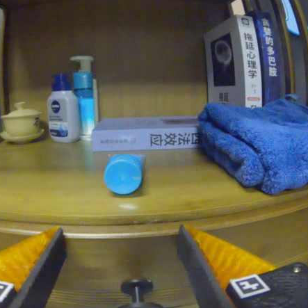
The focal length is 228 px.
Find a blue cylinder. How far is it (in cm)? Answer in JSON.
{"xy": [124, 174], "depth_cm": 17.7}
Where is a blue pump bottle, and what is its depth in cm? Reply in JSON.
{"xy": [84, 94], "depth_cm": 40.1}
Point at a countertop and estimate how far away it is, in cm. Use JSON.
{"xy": [21, 186], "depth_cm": 20.7}
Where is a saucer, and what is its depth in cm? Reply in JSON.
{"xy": [22, 139], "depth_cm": 39.2}
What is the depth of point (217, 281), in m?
0.077
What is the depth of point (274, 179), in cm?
15.1
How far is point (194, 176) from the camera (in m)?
0.221
